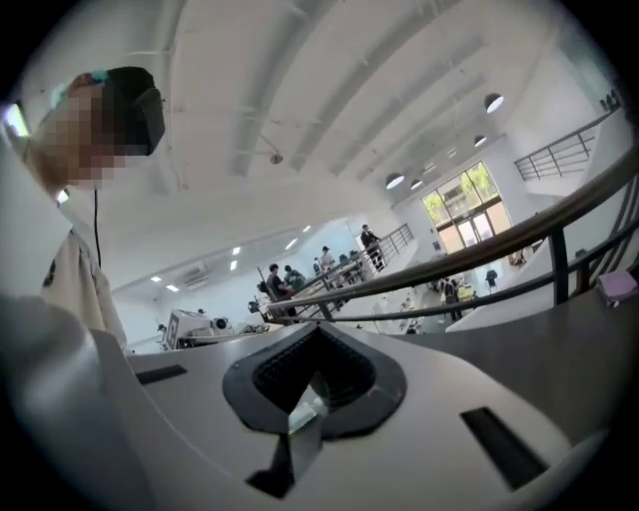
Can you measure the surface at 339,209 to the surface at 416,215? 3.81 m
the depth at the surface at 353,126? 3.00 m
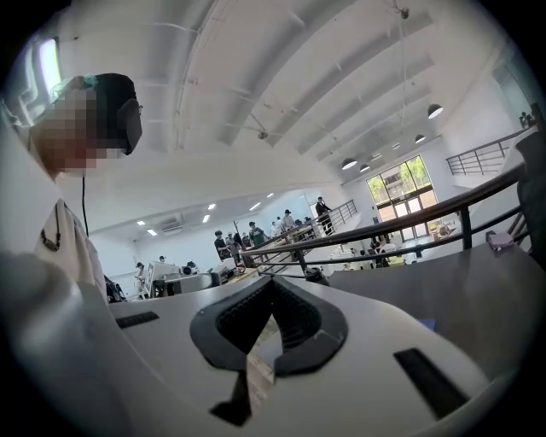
Can you measure the surface at 247,171 to the surface at 313,166? 3.19 m
the depth at the surface at 293,122? 3.05 m
